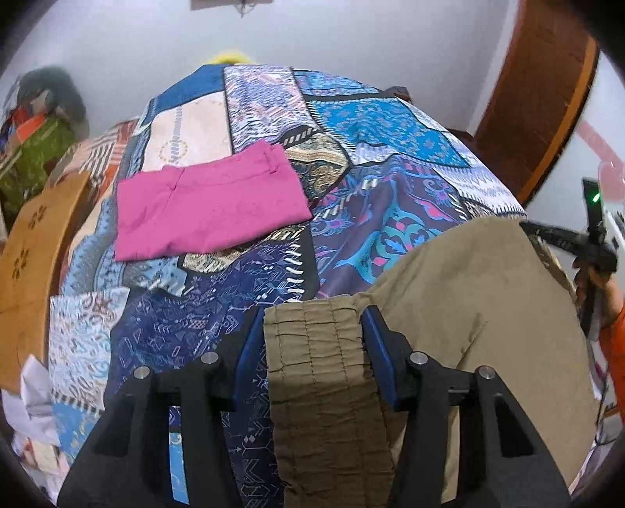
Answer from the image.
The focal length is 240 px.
**From where this photo was taken, how far away is the folded pink garment located at [211, 211] (millimetres)?**
about 278 millimeters

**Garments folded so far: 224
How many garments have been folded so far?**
224 garments

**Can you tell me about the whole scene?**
A surface draped in a mostly blue patchwork-patterned cloth fills the middle of a room with pale walls and a brown door. A folded pink garment lies on it, and a khaki garment is spread out in front of the black gripper. On the right, a person's hand in an orange sleeve holds another black device with a green light, and a brown cardboard box sits on the left.

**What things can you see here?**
Gripper jaws, khaki garment, folded pink cloth, patchwork-patterned cover, cardboard box, brown door, another handheld device

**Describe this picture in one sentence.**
A black two-jawed gripper reaches toward khaki fabric with an elastic waistband on a bed or table covered in a blue patchwork-patterned cloth, with a folded pink garment lying nearby.

